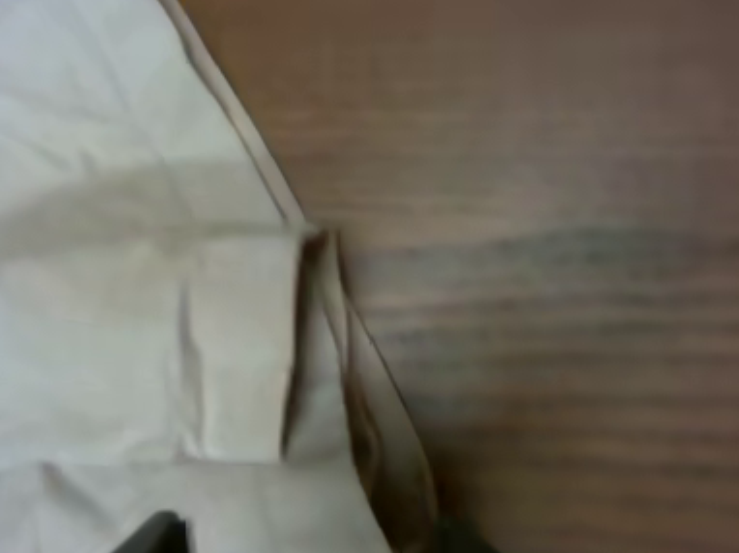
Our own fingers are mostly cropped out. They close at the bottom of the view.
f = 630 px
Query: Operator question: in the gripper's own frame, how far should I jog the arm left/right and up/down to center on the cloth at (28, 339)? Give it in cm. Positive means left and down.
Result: 10.3, 3.2
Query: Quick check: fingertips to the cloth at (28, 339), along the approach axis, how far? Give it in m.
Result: 0.134
